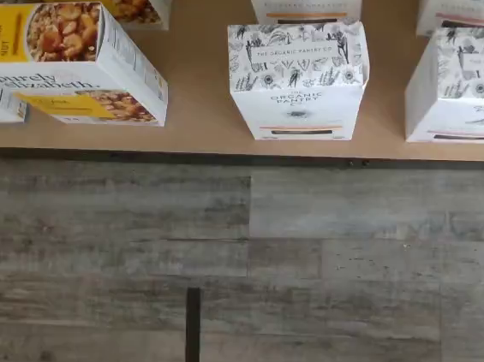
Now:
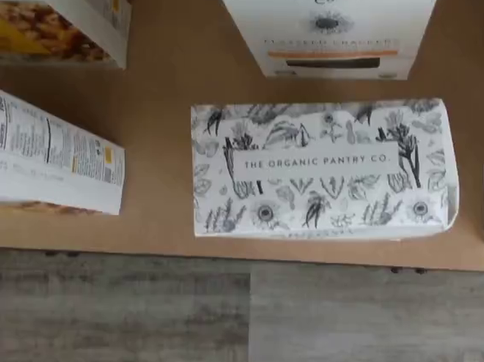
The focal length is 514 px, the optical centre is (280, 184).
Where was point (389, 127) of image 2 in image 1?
[333, 33]
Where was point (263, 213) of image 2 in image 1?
[267, 79]
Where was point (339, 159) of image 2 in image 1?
[307, 50]
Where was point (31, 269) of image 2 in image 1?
[93, 176]
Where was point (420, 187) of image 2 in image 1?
[348, 63]
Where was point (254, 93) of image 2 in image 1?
hidden
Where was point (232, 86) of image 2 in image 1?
hidden
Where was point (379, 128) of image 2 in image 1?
[328, 33]
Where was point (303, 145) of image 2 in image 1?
[288, 43]
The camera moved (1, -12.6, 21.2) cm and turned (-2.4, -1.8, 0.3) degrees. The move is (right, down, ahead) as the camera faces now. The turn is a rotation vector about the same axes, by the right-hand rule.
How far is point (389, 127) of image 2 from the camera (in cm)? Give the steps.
Same point in image 1: (333, 33)
Lens distortion: small
Without the rotation = (333, 33) rotated by (2.4, 1.8, -0.3) degrees = (349, 8)
Disparity in y = 8 - 127 = -119 px
Pixels from centre = 8 - 184 = -176 px
Depth = (focal length × move down - pixels from centre × move ahead) / disparity = (514 × (-12.6) - (-176) × 21.2) / (-119) = (-6476.4 - (-3731.2)) / (-119) = -2745.2 / (-119) = 23.1 cm
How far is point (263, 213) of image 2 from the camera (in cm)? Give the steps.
Same point in image 1: (267, 79)
Lens distortion: small
Without the rotation = (267, 79) rotated by (2.4, 1.8, -0.3) degrees = (282, 56)
Disparity in y = 56 - 213 = -157 px
Pixels from centre = 56 - 184 = -128 px
Depth = (focal length × move down - pixels from centre × move ahead) / disparity = (514 × (-12.6) - (-128) × 21.2) / (-157) = (-6476.4 - (-2713.6)) / (-157) = -3762.8 / (-157) = 24.0 cm
